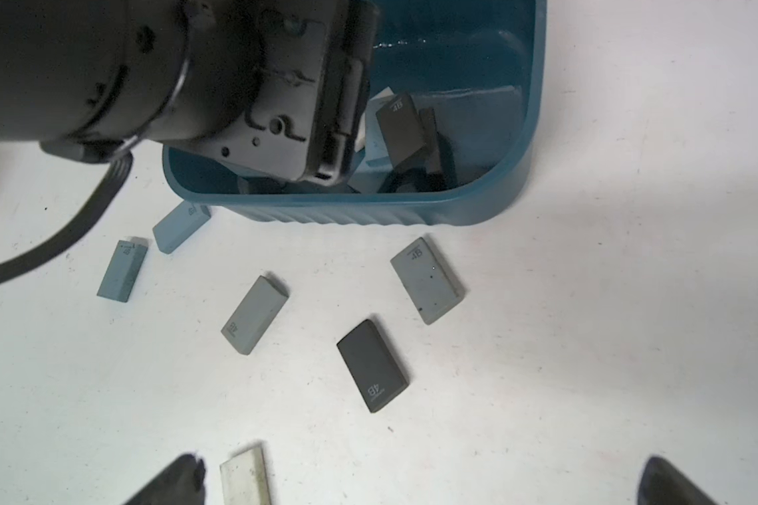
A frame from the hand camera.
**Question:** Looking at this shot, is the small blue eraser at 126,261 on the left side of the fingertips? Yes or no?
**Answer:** Yes

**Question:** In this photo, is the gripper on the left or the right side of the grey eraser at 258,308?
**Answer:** Right

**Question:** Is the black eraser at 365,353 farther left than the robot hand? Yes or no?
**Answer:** Yes

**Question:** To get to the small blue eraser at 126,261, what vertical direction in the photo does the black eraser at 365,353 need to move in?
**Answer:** Up

